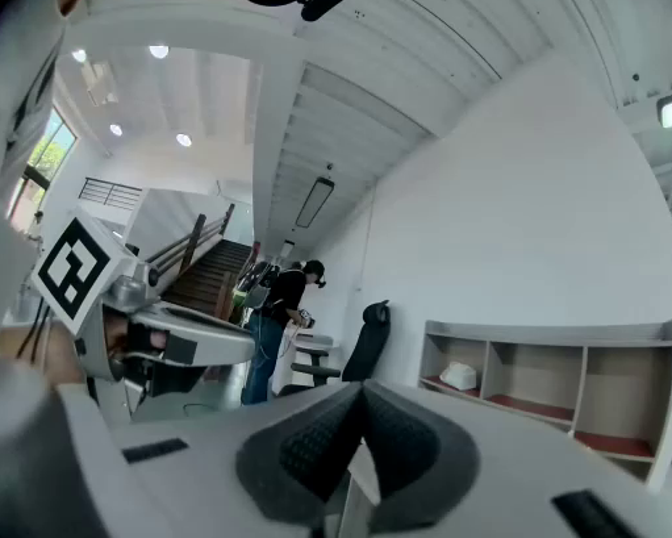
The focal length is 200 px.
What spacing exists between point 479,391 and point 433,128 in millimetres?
1657

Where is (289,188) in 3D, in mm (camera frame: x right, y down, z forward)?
(-665, -1143, 2753)

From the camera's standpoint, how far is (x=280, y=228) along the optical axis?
4.096m

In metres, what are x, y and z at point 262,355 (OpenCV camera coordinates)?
(-0.636, 0.723, 1.564)

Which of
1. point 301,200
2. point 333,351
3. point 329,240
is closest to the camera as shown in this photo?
point 333,351

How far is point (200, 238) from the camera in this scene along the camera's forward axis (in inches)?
188.47

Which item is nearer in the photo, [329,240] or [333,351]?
[333,351]

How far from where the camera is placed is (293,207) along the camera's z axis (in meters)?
3.214

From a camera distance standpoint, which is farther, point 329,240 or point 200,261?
point 200,261

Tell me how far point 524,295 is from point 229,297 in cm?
271.0

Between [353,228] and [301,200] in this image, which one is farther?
[301,200]

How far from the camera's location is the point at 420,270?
3.781 feet

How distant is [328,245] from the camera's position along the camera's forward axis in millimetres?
3607

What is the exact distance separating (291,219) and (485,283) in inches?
134.50

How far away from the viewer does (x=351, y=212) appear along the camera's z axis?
9.176 feet

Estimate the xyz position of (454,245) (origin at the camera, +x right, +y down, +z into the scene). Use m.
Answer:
(0.623, -0.134, 0.944)

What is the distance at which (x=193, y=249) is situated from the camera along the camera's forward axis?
4.448m

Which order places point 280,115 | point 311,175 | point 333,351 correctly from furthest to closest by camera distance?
point 311,175 → point 333,351 → point 280,115

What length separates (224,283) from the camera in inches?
91.82

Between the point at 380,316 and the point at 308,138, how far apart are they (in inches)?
72.66

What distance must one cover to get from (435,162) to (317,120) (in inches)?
44.33

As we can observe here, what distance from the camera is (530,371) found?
1.423 ft

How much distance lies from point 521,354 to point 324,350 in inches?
51.98
